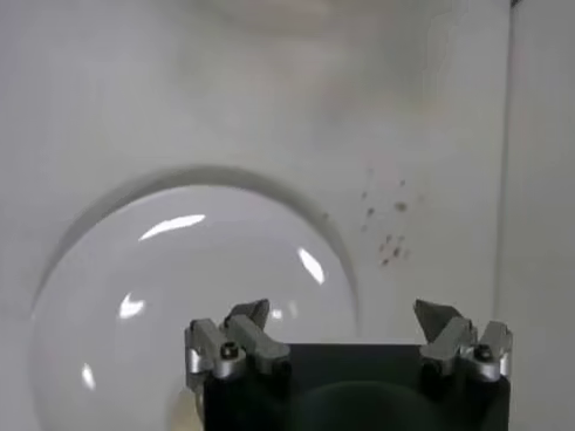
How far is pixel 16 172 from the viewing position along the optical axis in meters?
0.389

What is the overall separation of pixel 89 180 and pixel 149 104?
0.097 metres

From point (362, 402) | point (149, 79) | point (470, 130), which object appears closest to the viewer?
point (362, 402)

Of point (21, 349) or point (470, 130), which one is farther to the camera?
point (470, 130)

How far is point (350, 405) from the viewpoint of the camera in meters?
0.124

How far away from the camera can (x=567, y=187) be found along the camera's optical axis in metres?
0.396

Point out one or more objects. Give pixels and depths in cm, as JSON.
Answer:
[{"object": "plate", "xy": [182, 293], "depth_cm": 41.1}]

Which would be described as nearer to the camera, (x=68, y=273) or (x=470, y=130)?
(x=68, y=273)

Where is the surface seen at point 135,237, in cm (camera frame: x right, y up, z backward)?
(-14.8, -2.1, -39.2)

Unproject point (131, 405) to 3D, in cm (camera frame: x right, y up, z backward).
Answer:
(-15.6, -19.2, -40.0)

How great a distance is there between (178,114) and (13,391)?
1.013 feet

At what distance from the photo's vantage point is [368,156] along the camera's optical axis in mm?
461

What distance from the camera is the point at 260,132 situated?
0.435 meters

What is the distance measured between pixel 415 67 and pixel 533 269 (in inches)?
11.43

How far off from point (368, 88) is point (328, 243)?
7.66 inches

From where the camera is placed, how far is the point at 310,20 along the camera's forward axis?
1.472 feet

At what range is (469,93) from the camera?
0.487 m

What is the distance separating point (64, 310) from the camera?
0.378 metres
